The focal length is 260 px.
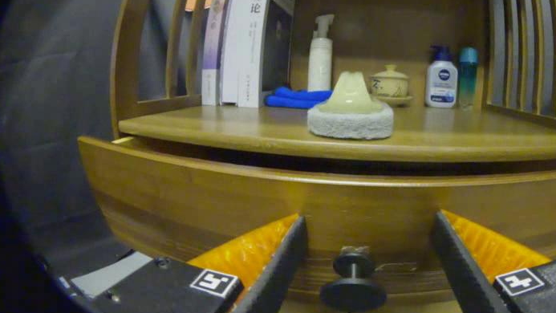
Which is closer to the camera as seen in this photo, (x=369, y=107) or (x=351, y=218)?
(x=351, y=218)

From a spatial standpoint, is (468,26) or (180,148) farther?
(468,26)

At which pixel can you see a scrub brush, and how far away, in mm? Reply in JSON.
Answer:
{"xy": [351, 115], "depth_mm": 187}

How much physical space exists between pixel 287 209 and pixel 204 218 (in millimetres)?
67

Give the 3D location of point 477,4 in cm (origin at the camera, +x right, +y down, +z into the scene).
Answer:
(38.7, -36.1, 32.0)

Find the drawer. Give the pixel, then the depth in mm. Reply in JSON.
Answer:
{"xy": [188, 201], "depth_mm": 179}

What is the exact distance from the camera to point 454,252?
0.09 m

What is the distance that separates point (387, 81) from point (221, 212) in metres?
0.37

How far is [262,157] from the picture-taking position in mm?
201

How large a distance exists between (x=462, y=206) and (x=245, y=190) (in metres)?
0.13

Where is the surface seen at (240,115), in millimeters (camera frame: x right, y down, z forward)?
(-49, -57, 321)

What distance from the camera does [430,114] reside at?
31.4 centimetres

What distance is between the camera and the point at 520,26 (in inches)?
8.46

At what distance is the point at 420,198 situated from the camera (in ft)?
0.42

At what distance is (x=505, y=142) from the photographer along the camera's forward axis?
5.90 inches

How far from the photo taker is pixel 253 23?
35.6 centimetres

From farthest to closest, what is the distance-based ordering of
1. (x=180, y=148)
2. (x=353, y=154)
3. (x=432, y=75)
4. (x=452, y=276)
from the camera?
(x=432, y=75) > (x=180, y=148) > (x=353, y=154) > (x=452, y=276)

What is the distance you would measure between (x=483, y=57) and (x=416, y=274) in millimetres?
496

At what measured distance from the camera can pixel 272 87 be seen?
438 millimetres
